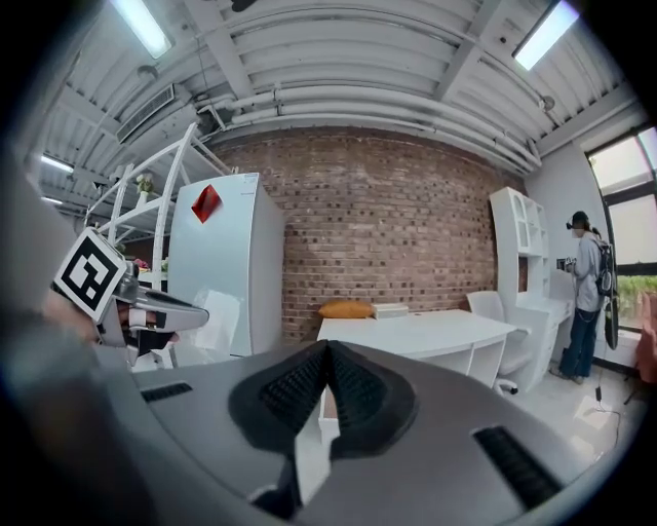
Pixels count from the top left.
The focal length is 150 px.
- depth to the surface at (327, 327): 88.3 cm
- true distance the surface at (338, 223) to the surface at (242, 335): 99.3 cm
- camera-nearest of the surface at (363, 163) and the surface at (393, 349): The surface at (393, 349)
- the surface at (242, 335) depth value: 57.9 cm
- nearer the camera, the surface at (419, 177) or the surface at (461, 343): The surface at (461, 343)
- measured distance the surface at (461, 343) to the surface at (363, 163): 148.5 cm
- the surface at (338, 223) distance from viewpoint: 121.2 cm
